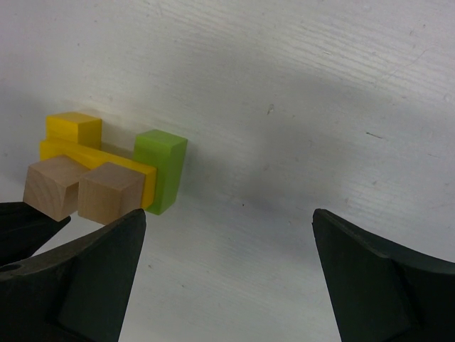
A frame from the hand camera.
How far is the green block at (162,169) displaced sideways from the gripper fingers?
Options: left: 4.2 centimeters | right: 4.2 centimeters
left: 4.2 centimeters
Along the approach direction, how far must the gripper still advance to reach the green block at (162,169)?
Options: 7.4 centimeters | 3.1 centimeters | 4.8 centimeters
3.1 centimeters
